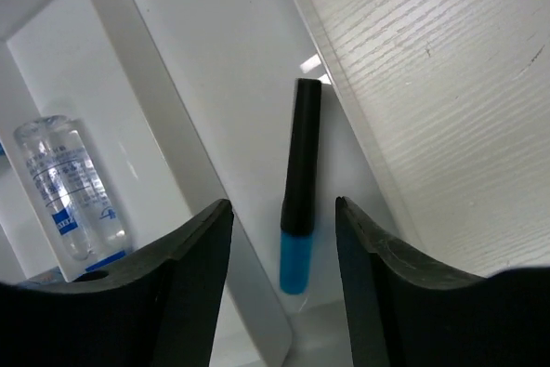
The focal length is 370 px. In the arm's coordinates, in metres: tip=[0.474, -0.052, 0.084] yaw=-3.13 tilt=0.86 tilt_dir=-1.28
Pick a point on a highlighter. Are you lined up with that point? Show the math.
Highlighter: at (297, 220)
Going straight down, the gripper lands at: (303, 194)
Offset right in the picture ~ -0.002 m
Offset up in the picture ~ -0.012 m
Picture right, in the arm's axes = (cos(yaw), sin(yaw)) = (cos(-3.13), sin(-3.13)) = (-1.000, -0.012)
Picture up, in the arm's axes = (-sin(yaw), cos(yaw)) = (0.012, -1.000)
Move = offset right * picture right + offset up * picture up = -0.002 * (-1.000, -0.012) + (-0.012) * (0.012, -1.000) = (0.002, 0.012) m
Target = tip + move = (0.474, -0.052) + (0.002, 0.012) = (0.476, -0.040) m
Distance to move = sqrt(0.002**2 + 0.012**2) = 0.012 m
Lined up (within 0.02 m)? 0.012 < 0.02, so yes
